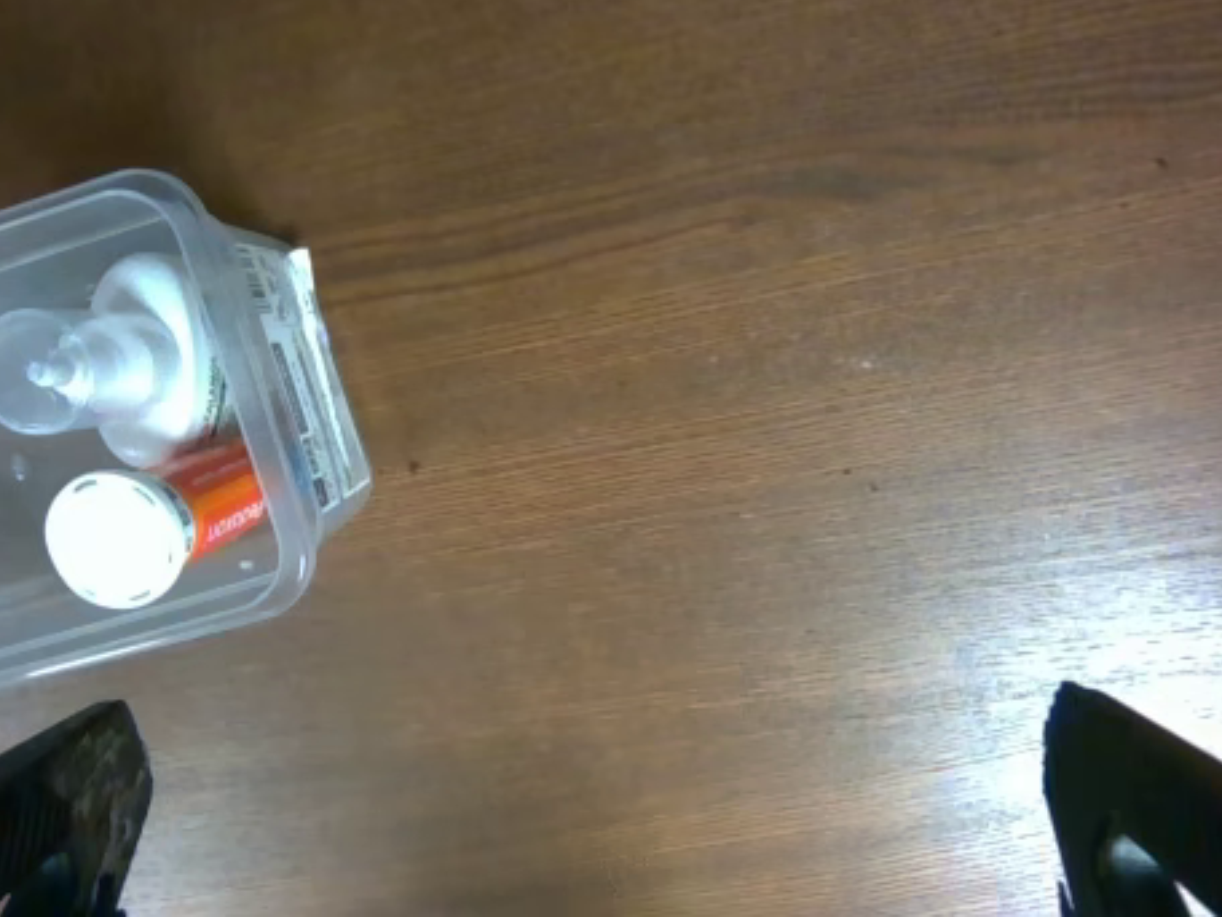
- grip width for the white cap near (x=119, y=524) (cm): 3.4
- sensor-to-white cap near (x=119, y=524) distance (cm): 20.8
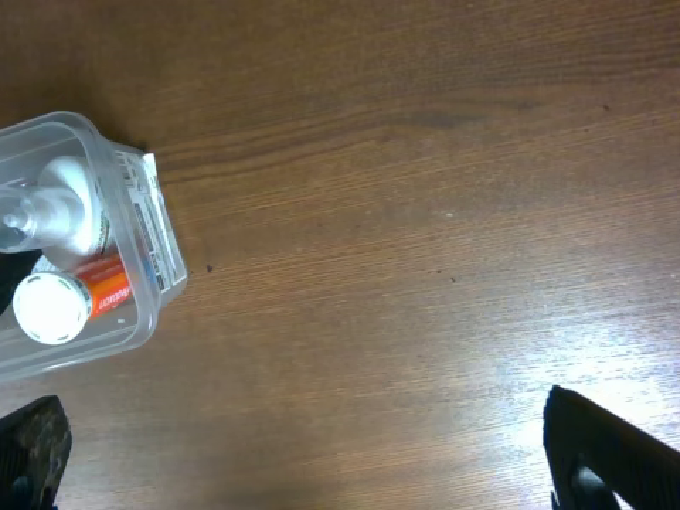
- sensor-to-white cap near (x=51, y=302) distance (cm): 20.8
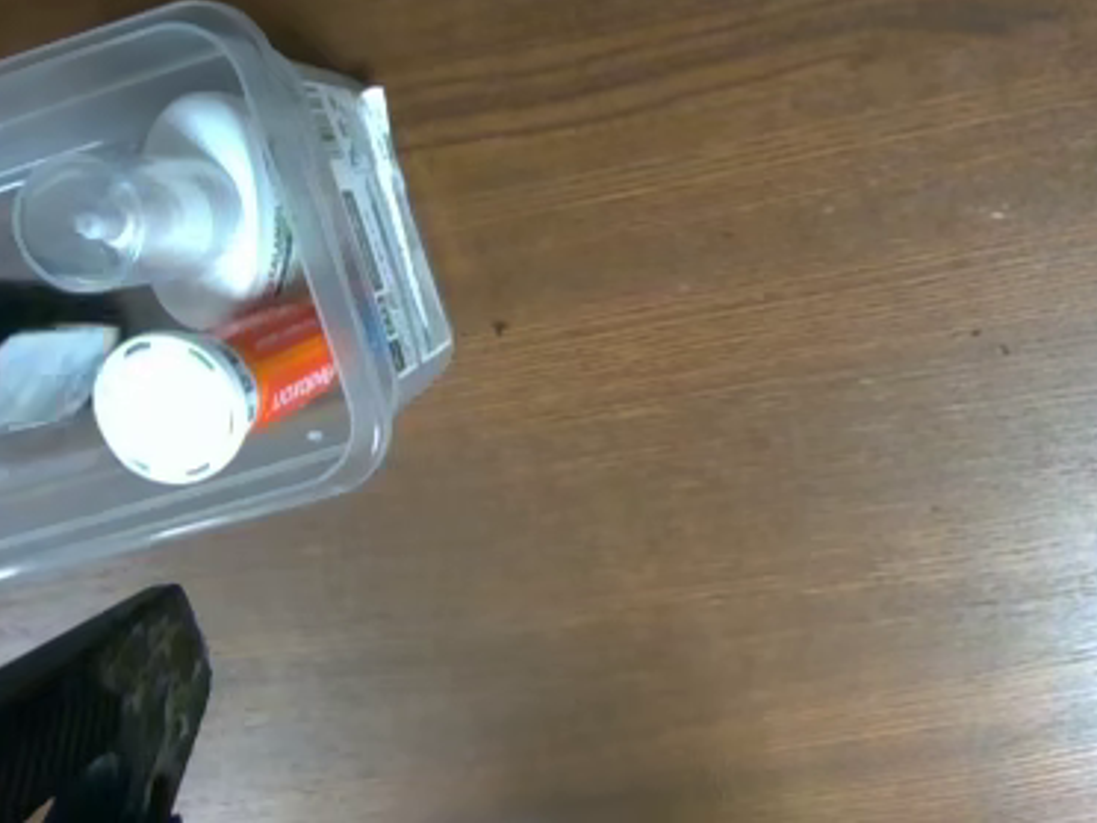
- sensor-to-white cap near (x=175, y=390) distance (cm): 20.9
